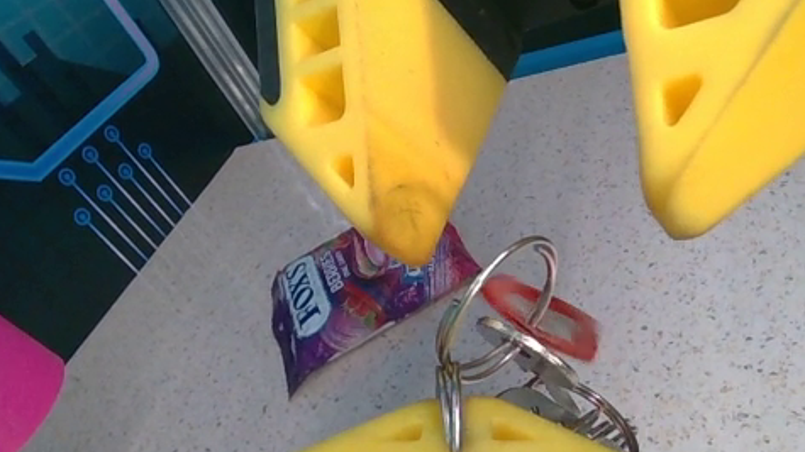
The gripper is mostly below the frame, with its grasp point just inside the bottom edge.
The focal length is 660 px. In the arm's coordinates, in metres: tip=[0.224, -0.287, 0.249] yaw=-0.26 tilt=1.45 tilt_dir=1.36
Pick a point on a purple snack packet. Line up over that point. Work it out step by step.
Purple snack packet: pixel (338, 297)
Where the gripper would land: below the picture
Gap right in the picture ~ -0.182 m
Gap up in the picture ~ 0.298 m
Picture right, in the arm's axes = (cos(yaw), sin(yaw)) = (cos(-0.26), sin(-0.26)) = (0.966, -0.257)
Picture up, in the arm's axes = (-sin(yaw), cos(yaw)) = (0.257, 0.966)
Move = gap right * picture right + gap up * picture up = -0.182 * (0.966, -0.257) + 0.298 * (0.257, 0.966) = (-0.099, 0.335) m
New position = tip + move = (0.224, -0.287) + (-0.099, 0.335) = (0.125, 0.048) m
Length of the move = sqrt((-0.099)**2 + 0.335**2) = 0.349 m
Lined up before moving (within 0.02 m)? 0.349 >= 0.02, so no
